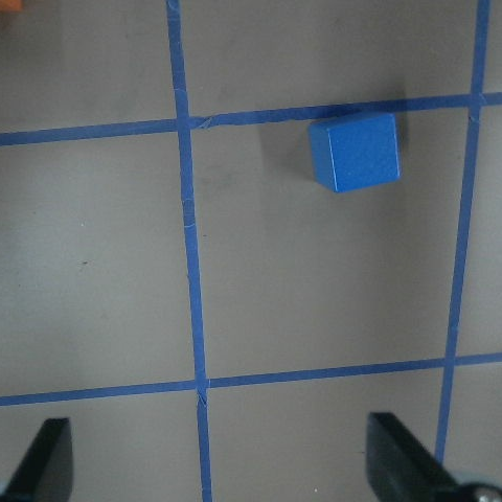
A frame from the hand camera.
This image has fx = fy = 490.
Input: Suppose the lens faces north horizontally: is the blue block seen at (356, 149) more to the west or east of the image centre?
Output: East
Input: Which direction, left or right, would the blue block seen at (356, 149) travel in this view if relocated farther from the gripper on the same side?
Output: Right
